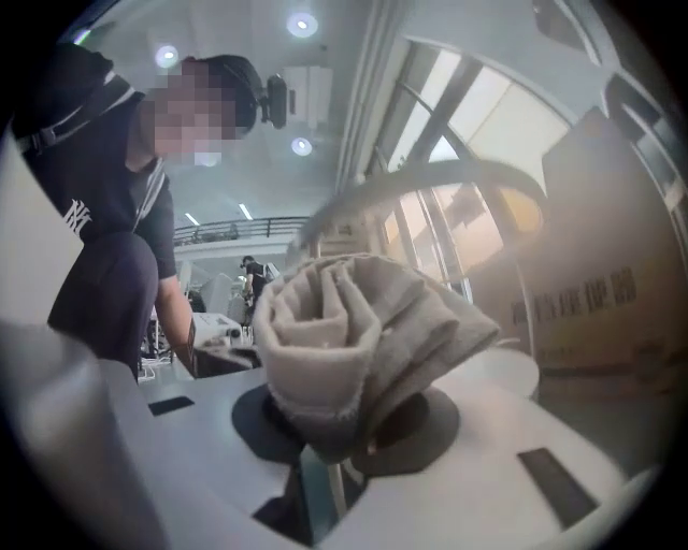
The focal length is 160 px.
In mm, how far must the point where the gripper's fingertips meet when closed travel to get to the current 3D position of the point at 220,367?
183

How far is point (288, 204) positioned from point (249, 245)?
6.962 ft

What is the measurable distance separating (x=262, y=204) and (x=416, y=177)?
6513 mm

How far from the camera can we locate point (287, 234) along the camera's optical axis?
16.392 feet

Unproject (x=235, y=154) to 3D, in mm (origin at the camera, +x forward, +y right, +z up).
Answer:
(3636, -3366, 3664)

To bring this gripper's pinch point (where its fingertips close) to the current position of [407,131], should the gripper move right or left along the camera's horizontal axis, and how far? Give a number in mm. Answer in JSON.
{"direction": "right", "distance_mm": 1131}

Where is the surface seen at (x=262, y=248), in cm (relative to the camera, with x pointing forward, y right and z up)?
(452.9, -254.8, 79.6)

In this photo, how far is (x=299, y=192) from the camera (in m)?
5.55

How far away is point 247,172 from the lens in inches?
168.22

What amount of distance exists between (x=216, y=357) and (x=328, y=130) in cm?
559.5

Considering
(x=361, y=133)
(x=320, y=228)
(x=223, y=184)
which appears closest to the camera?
(x=320, y=228)

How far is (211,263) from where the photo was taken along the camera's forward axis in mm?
4392

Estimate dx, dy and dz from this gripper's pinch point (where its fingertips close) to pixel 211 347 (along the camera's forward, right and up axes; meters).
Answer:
(0.086, -0.201, -0.058)

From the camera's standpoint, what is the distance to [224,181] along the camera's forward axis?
13.572 feet

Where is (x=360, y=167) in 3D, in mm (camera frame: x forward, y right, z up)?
(4428, 413, 3326)

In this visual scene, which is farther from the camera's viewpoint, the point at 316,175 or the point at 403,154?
the point at 316,175

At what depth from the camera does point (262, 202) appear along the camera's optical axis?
17.287 feet

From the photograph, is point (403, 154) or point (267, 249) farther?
point (267, 249)

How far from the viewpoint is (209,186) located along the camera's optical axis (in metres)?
4.01

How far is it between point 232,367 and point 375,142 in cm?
519.1

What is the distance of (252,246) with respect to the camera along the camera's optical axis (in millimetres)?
4451

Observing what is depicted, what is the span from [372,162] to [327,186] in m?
2.08

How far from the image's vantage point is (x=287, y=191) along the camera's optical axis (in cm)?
535.7

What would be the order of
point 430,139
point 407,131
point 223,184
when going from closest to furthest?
point 430,139
point 407,131
point 223,184

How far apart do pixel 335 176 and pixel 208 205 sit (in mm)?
4763

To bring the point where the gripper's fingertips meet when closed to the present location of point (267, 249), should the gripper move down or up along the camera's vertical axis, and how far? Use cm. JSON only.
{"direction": "up", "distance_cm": 81.4}

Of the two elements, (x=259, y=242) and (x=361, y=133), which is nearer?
(x=361, y=133)
